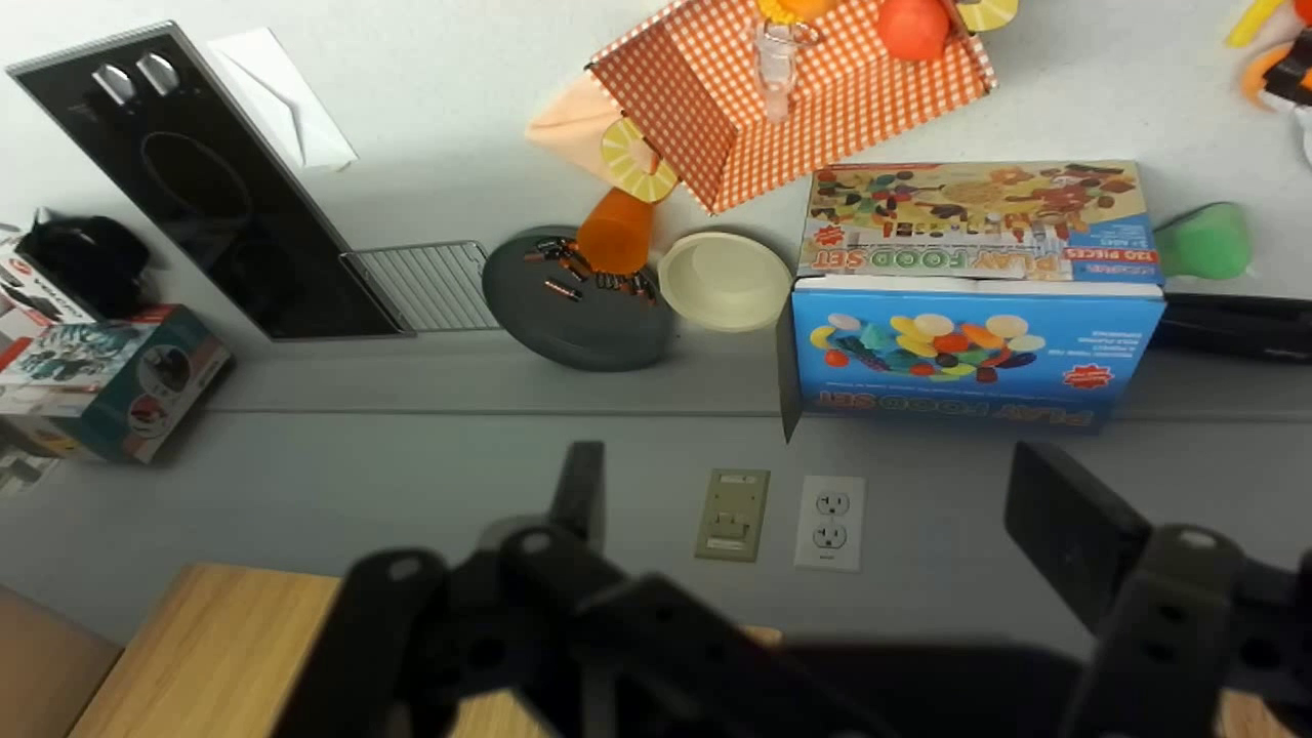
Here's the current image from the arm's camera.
Question: How long is the outlet please?
Options: 107 millimeters | 233 millimeters
Answer: 107 millimeters

Question: Let's figure out how wide the outlet is.
Options: 68 millimeters | 17 millimeters | 34 millimeters
Answer: 68 millimeters

Question: Determine the distance from the cabinet @ (247, 626) to the worktop @ (441, 123).
Options: 149 millimeters | 572 millimeters | 1121 millimeters | 292 millimeters
Answer: 572 millimeters

Question: Which has the larger depth value, the cabinet or the outlet?
Options: the outlet | the cabinet
Answer: the outlet

